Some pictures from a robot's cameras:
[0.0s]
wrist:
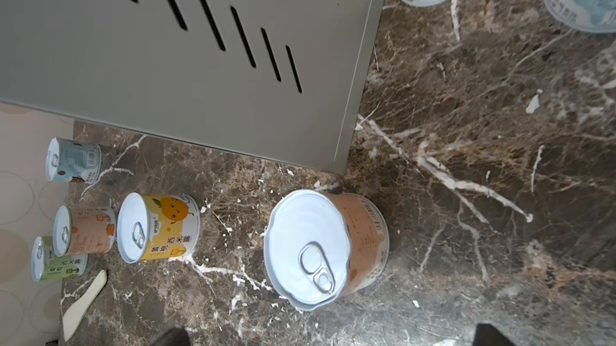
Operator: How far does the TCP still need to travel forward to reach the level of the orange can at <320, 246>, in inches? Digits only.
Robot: 3.6
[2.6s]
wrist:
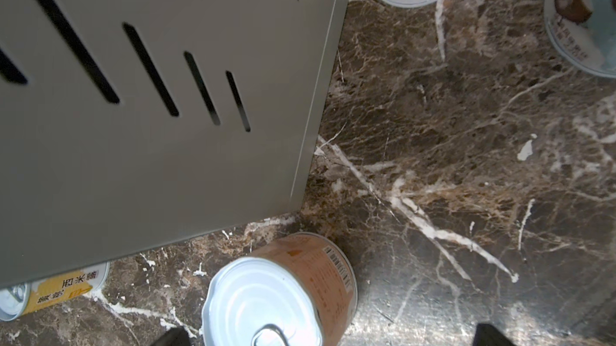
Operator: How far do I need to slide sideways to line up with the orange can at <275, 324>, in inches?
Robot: left 1.1
